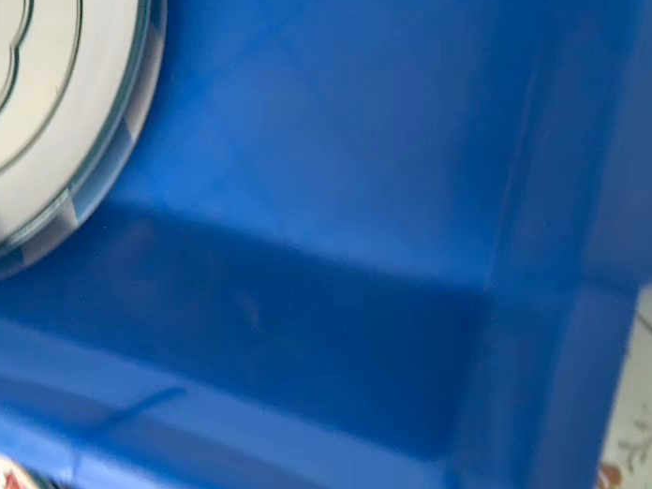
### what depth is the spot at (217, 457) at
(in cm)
16.8

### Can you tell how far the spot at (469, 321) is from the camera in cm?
23.1

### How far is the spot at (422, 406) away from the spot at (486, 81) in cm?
10.5

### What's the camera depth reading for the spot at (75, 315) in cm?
24.5

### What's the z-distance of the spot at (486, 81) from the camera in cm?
23.6

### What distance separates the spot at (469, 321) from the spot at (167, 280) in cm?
10.8

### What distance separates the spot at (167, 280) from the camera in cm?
24.2

